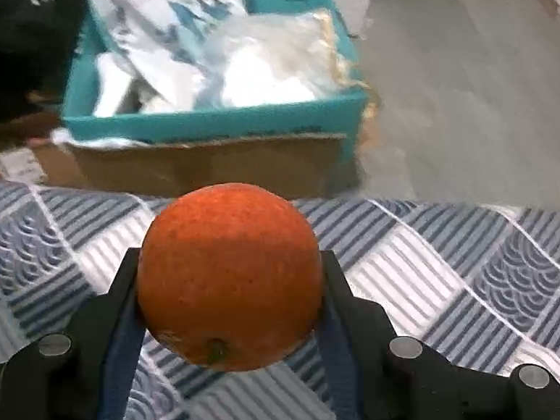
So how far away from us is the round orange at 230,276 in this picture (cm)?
8.8 centimetres
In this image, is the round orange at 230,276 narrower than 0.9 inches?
no
